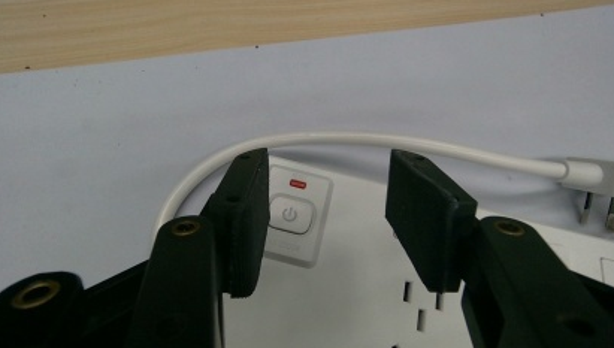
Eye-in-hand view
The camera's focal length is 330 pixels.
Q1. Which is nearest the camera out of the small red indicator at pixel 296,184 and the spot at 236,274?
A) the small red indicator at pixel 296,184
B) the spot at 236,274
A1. B) the spot at 236,274

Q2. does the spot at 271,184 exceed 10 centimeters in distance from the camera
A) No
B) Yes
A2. B) Yes

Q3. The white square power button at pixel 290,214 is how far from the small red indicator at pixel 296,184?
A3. 1.3 centimeters

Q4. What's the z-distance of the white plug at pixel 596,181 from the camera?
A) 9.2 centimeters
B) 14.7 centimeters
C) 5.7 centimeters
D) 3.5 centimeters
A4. B) 14.7 centimeters

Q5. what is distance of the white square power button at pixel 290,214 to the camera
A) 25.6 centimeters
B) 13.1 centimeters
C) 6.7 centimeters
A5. B) 13.1 centimeters

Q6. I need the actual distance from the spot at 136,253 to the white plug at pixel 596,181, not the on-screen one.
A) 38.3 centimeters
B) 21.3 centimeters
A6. B) 21.3 centimeters

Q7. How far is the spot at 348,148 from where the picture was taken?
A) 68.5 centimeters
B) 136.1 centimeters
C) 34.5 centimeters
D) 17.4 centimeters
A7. D) 17.4 centimeters

